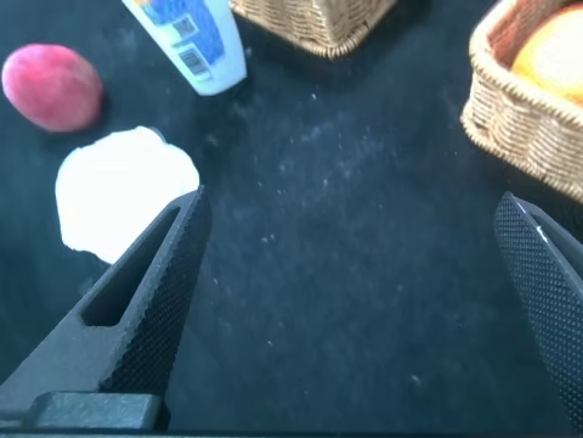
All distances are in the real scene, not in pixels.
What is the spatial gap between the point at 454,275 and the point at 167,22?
253mm

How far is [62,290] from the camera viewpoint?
32.0 cm

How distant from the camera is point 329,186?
0.278 meters

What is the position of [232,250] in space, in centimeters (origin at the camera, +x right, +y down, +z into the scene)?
(-4.1, 2.2, 28.5)

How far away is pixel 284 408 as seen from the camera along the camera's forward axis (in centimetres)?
23.5

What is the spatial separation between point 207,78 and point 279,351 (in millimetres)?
221

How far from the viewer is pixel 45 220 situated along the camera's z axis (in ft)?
1.155

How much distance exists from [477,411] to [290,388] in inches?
4.17

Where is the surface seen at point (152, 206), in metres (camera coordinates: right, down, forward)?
(-0.096, -0.009, 0.284)

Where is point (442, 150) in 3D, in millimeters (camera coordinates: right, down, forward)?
(103, -47, 260)

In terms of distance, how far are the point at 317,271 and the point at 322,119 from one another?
118 millimetres

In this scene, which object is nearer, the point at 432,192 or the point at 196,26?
the point at 432,192

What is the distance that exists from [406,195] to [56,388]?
8.89 inches

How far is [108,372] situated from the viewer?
0.071 meters

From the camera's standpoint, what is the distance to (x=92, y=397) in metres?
0.065

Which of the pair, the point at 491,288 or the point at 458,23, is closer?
the point at 491,288

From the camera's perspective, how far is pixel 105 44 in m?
0.419

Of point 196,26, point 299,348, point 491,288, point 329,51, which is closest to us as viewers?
point 491,288

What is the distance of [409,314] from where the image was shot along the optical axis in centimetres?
23.0

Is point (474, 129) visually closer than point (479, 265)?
No

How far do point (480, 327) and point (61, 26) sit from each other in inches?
20.16

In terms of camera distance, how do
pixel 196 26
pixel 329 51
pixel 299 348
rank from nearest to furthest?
pixel 299 348 < pixel 196 26 < pixel 329 51

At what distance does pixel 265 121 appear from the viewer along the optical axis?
12.50 inches
